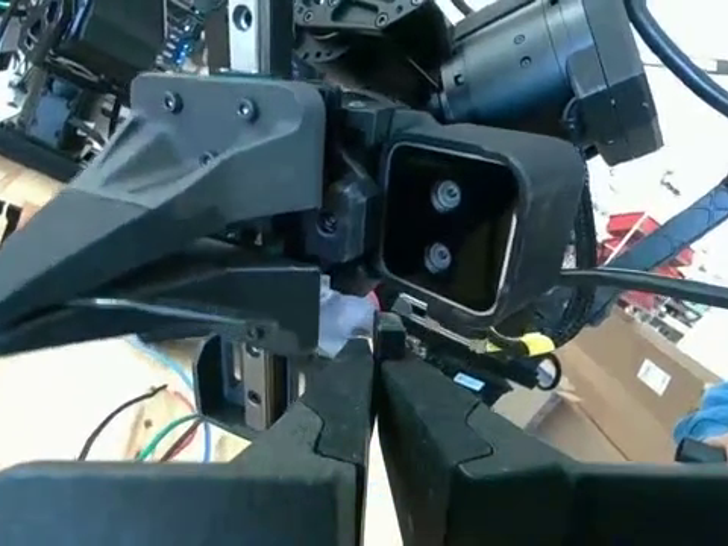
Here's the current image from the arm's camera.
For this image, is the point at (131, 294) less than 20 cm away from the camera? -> Yes
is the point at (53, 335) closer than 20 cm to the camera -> Yes
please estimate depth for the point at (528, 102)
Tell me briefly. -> Depth: 17.6 cm.
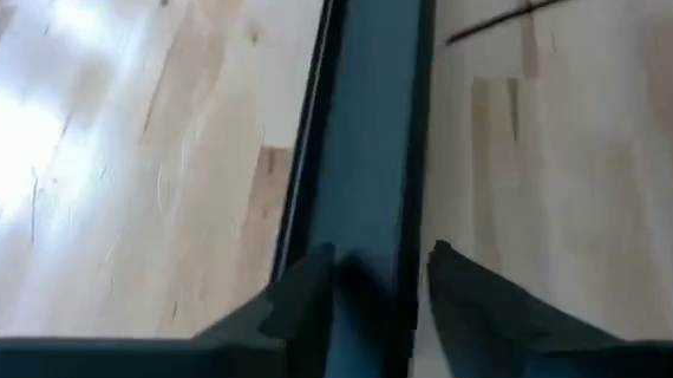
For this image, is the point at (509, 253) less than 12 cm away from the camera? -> No
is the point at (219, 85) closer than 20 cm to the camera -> No
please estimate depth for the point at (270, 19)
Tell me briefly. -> Depth: 29.8 cm.
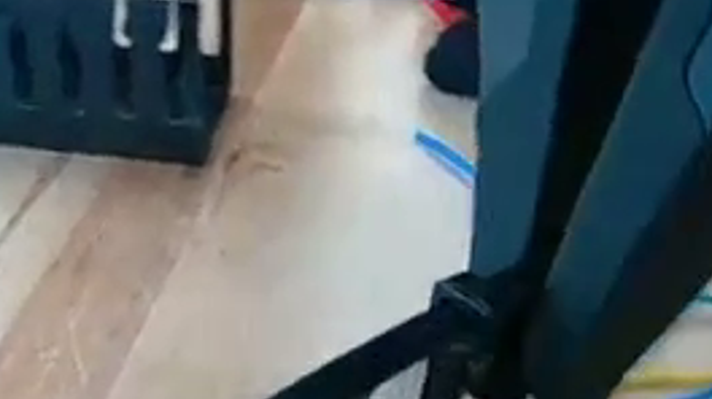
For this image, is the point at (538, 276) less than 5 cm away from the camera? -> No
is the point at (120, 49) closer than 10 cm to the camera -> No
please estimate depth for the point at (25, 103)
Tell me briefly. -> Depth: 26.0 cm.
